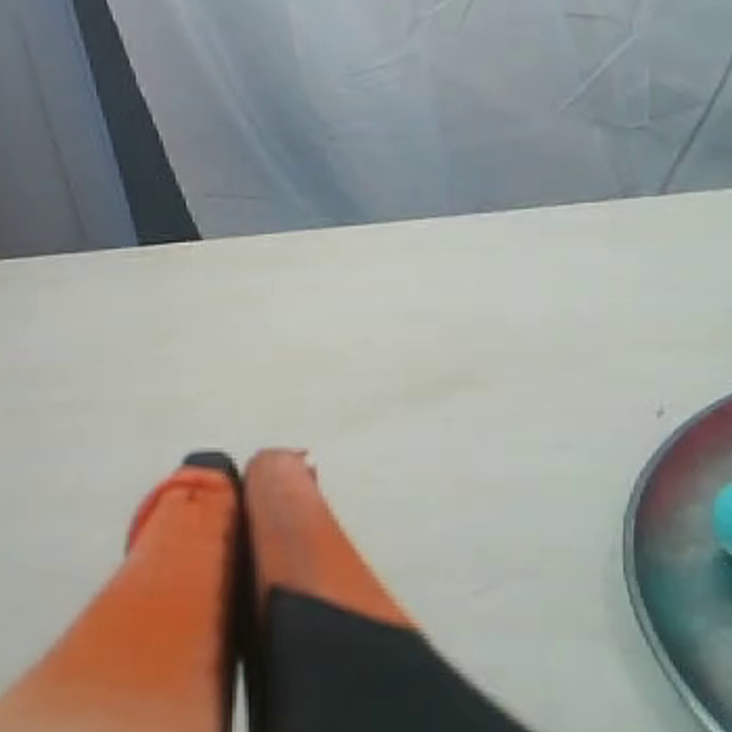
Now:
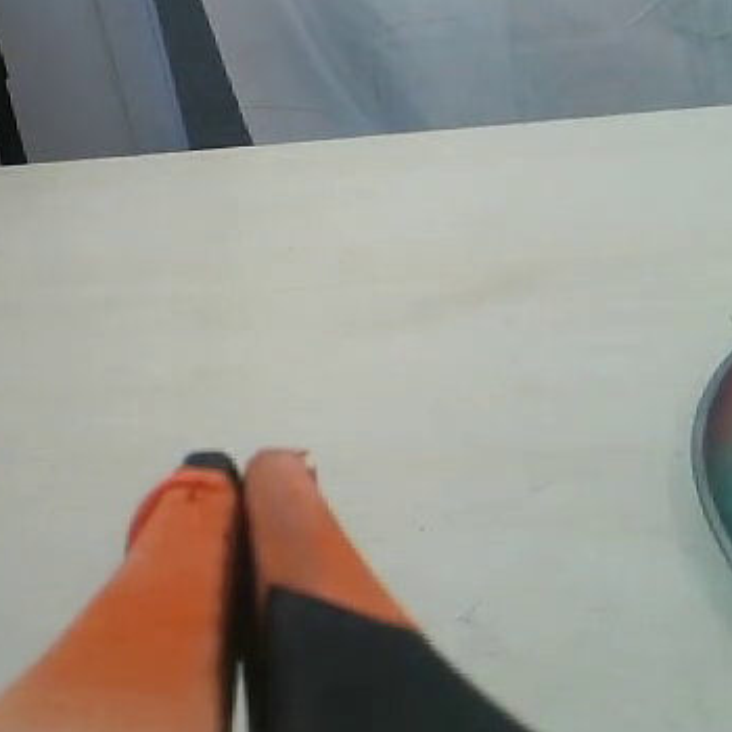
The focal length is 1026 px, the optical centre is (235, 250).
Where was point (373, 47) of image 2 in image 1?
[311, 141]
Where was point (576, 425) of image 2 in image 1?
[513, 525]
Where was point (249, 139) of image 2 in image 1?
[196, 232]
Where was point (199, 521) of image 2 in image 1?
on the gripper
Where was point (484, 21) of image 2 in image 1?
[415, 116]
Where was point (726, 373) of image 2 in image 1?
[651, 471]
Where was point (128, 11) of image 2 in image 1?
[72, 106]
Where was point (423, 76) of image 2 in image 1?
[360, 168]
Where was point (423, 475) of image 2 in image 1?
hidden
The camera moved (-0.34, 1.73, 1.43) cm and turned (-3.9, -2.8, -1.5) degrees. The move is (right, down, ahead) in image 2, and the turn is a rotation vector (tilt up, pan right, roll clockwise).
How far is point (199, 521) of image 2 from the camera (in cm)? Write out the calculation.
Match in image 1: it moves with the camera, so can't triangulate
Estimated depth ≈ 9.7 cm
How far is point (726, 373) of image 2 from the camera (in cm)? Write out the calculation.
Match in image 1: (651, 471)
Lens distortion: small
Without the rotation = (651, 471) rotated by (3.9, 2.8, 1.5) degrees = (700, 414)
Disparity in y = 414 - 373 = 41 px
Pixels from centre = 414 - 250 = 164 px
Depth = (focal length × move down - pixels from centre × move ahead) / disparity = (1026 × 1.73 - 164 × 1.43) / 41 = (1774.98 - 234.52) / 41 = 1540.46 / 41 = 37.6 cm
